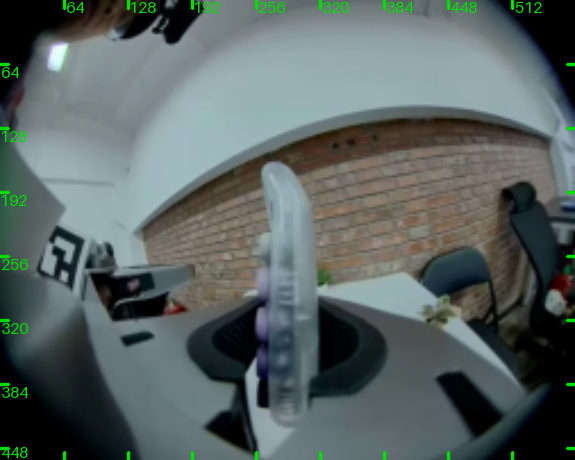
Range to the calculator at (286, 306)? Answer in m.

0.075

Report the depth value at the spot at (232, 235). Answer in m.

0.739

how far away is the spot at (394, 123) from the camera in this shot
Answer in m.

0.436

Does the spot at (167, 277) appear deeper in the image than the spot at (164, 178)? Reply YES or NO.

NO.

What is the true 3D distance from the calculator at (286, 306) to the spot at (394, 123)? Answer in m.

0.816

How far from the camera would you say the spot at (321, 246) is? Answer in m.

0.587

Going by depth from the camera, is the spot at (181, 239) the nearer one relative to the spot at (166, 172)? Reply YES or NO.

NO.

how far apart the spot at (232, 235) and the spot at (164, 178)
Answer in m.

0.680

